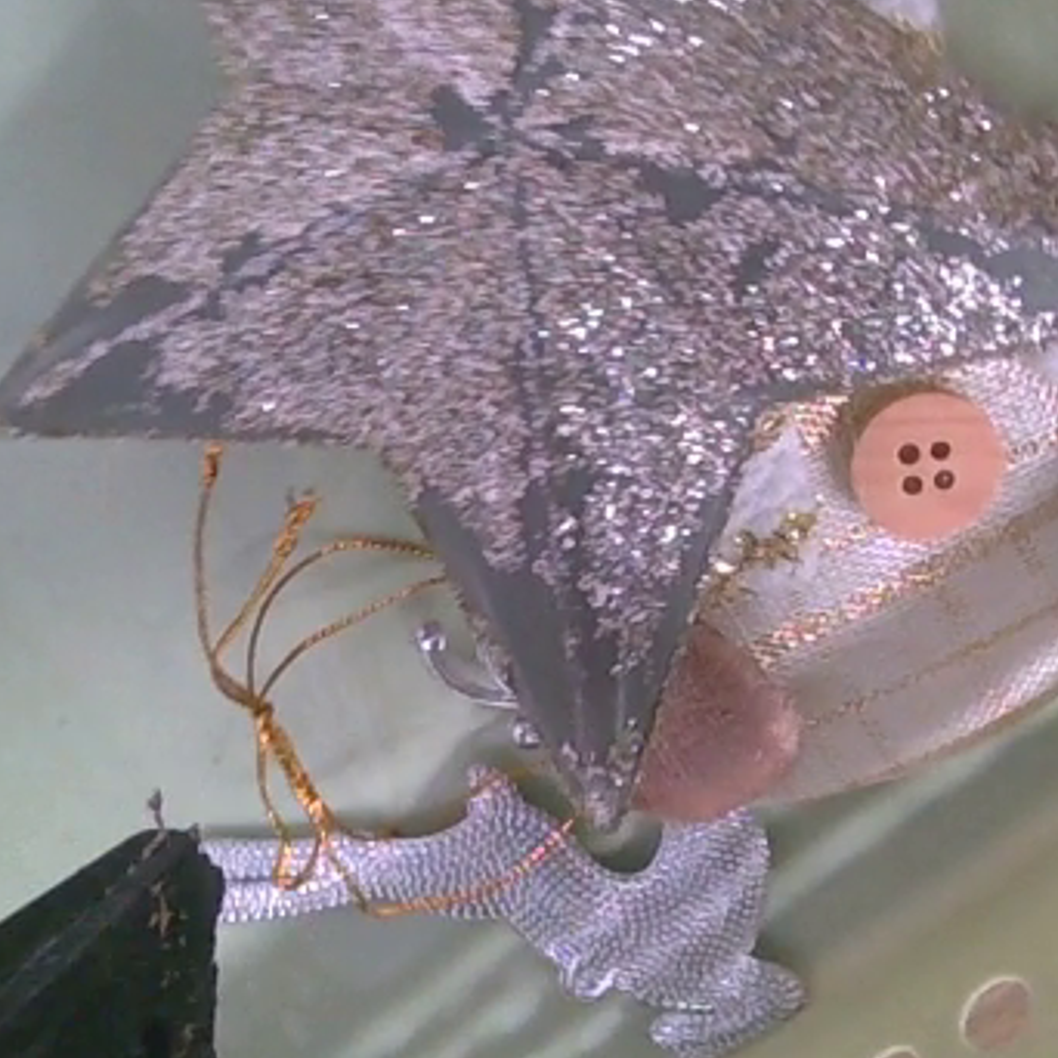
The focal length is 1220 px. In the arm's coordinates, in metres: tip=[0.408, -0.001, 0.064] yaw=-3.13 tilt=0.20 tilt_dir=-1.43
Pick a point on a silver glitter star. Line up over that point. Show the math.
Silver glitter star: pixel (570, 174)
Going straight down, the gripper lands at: (655, 724)
Error right in the image: about -0.005 m
Error up in the image: about 0.055 m
Image right, in the arm's axes = (cos(yaw), sin(yaw)) = (cos(-3.13), sin(-3.13)) = (-1.000, -0.012)
Image up, in the arm's axes = (-sin(yaw), cos(yaw)) = (0.012, -1.000)
Move = error right * image right + error up * image up = -0.005 * (-1.000, -0.012) + 0.055 * (0.012, -1.000) = (0.006, -0.055) m
New position = tip + move = (0.408, -0.001) + (0.006, -0.055) = (0.414, -0.056) m
Length of the move = sqrt(0.006^2 + (-0.055)^2) = 0.055 m
Lined up to begin with (within 0.02 m)? 0.055 >= 0.02, so no
